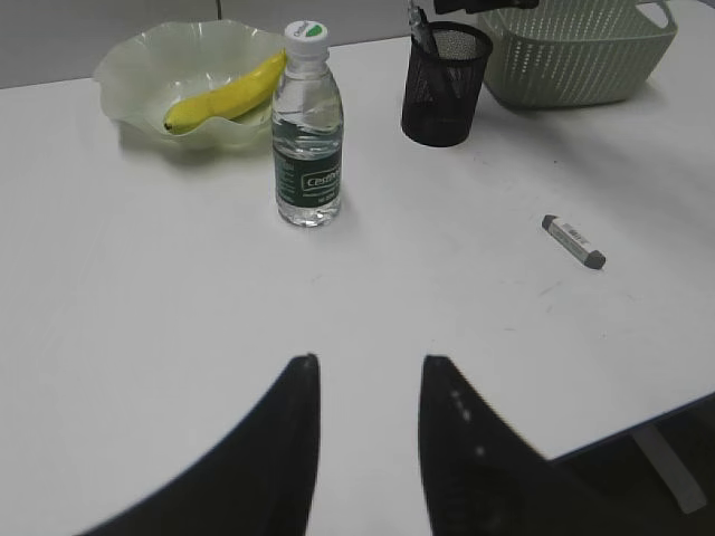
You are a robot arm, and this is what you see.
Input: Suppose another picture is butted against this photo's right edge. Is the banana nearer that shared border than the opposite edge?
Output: no
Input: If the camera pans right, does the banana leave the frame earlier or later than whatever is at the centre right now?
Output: earlier
